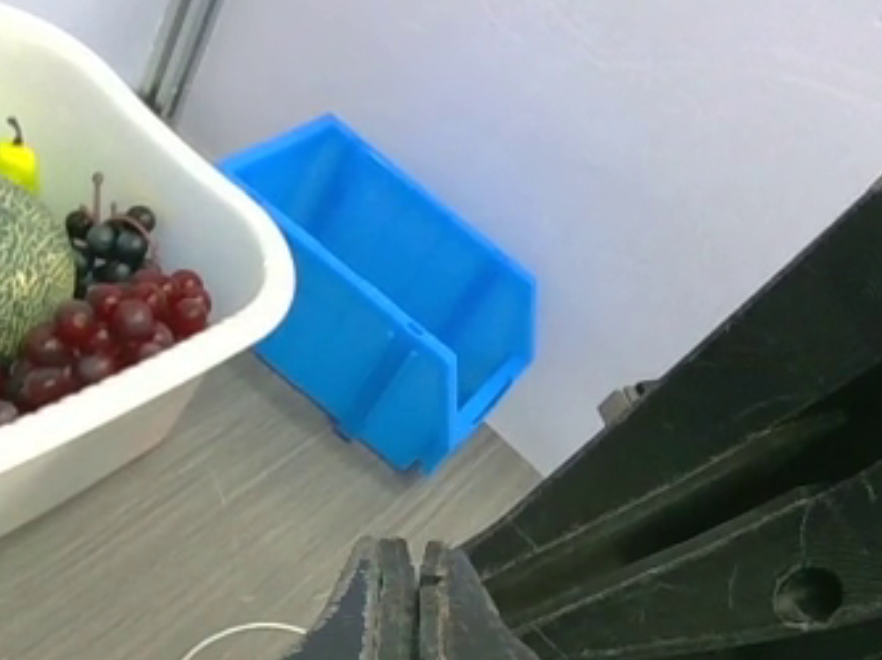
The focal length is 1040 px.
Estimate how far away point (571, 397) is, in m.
0.828
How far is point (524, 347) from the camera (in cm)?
79.5
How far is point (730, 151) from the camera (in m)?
0.692
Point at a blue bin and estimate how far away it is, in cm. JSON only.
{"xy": [402, 333], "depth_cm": 66.7}
